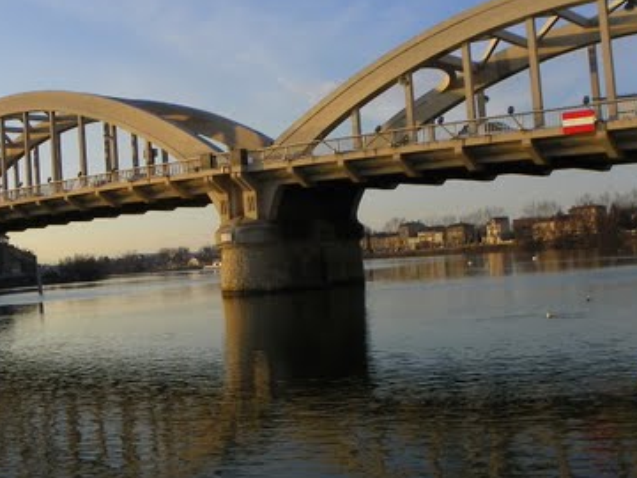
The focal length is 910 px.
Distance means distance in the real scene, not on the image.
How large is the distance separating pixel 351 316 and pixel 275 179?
14607 mm

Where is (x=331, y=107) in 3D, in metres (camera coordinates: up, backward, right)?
(7.54, -52.03, 0.73)

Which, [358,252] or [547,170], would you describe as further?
[358,252]

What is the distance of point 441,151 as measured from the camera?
42.8 metres

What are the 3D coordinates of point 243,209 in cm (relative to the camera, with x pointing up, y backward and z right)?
(166, -5141, -430)

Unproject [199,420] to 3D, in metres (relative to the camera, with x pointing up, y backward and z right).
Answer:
(-3.23, -16.00, -2.13)

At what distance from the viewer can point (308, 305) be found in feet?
145

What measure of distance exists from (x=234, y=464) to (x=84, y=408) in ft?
22.8

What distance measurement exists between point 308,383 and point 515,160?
81.1ft

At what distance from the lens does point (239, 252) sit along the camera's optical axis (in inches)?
2014

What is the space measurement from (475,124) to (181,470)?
32.6 meters

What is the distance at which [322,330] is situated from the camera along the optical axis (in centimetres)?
3206

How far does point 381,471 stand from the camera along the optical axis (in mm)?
11726

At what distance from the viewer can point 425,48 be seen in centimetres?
4933

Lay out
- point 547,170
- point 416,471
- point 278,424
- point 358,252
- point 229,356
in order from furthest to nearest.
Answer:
point 358,252
point 547,170
point 229,356
point 278,424
point 416,471

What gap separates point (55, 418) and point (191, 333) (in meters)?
18.0

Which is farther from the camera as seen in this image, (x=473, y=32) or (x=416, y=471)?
(x=473, y=32)

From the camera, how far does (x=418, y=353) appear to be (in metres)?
24.5

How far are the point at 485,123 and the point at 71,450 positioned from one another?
1227 inches

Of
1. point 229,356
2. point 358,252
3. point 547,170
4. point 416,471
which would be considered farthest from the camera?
point 358,252

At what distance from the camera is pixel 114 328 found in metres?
41.5

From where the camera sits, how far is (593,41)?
2055 inches

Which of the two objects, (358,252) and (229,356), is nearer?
(229,356)
